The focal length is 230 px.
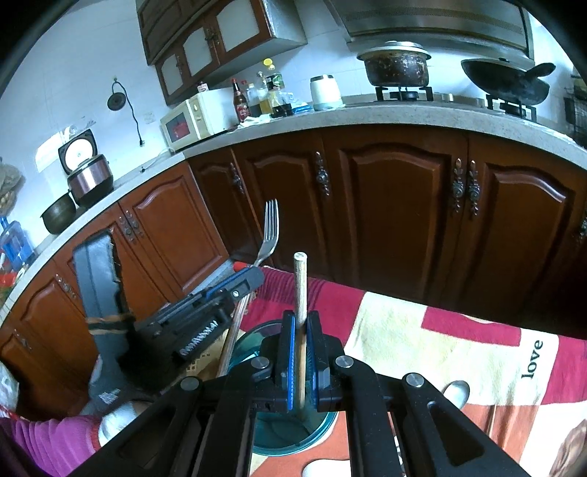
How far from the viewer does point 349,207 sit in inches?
26.69

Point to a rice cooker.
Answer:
[86, 172]

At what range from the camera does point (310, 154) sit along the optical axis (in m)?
0.627

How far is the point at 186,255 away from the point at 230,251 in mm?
291

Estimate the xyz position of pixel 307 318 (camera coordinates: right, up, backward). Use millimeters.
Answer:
(6, -30, -114)

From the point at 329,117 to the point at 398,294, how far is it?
645 millimetres

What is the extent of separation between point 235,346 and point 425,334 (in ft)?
0.765

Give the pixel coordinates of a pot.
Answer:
[396,64]

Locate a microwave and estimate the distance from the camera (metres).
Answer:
(191,119), 1.011 metres

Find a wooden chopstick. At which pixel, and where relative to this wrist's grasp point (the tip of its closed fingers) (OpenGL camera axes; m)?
[300, 282], offset (0.001, 0.025, 0.012)

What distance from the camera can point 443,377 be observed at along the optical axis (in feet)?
0.720

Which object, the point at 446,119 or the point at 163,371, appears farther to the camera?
the point at 446,119

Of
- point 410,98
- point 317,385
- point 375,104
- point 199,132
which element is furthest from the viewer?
point 199,132

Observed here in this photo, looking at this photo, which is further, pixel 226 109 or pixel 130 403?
pixel 226 109

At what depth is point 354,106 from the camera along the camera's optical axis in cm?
46.3

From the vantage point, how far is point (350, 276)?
0.878 m

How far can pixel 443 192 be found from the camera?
469 mm

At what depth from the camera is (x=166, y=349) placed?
4.01 inches

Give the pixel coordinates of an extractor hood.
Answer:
[433, 18]

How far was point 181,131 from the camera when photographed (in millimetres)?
1116

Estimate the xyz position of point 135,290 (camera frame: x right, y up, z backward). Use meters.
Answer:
(-0.805, -0.148, -0.925)

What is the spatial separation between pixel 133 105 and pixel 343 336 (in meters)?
1.795

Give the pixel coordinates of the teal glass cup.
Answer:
(293, 436)
